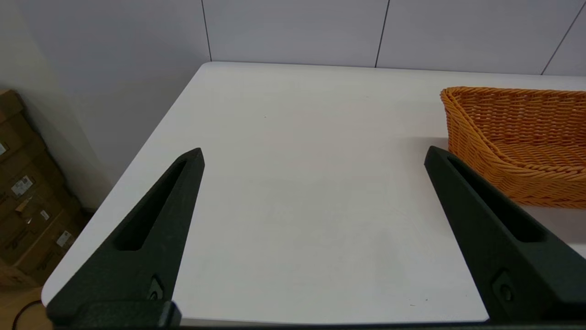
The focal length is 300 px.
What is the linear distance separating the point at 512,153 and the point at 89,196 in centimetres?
126.8

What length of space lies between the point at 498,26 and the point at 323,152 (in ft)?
1.792

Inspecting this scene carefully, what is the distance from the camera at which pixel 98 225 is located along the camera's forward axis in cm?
32.2

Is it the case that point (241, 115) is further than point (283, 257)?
Yes

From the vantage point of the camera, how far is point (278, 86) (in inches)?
24.23

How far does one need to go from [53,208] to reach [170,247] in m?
1.207

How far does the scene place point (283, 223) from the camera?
0.346 metres

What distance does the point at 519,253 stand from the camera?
71mm

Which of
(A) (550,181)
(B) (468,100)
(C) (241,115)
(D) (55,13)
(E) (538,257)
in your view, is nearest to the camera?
(E) (538,257)

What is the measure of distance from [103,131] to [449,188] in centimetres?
96.8

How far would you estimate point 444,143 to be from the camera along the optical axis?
19.30 inches

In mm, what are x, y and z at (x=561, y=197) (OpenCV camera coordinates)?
(317, 35, 352)

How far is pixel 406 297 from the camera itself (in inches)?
11.16

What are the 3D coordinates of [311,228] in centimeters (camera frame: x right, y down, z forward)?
(1.6, 6.9, 34.2)

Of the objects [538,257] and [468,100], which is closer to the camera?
[538,257]

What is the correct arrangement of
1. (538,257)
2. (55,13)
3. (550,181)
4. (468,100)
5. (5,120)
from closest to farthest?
(538,257) → (550,181) → (468,100) → (55,13) → (5,120)

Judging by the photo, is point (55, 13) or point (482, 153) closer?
point (482, 153)

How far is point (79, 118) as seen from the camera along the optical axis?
0.815 metres

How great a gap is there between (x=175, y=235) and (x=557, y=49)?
0.939 m

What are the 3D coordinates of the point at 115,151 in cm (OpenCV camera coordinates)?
(-55.4, -5.2, 89.4)

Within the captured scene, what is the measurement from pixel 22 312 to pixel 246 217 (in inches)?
39.86

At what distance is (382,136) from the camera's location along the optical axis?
49.4 centimetres

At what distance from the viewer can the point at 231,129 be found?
1.603 ft
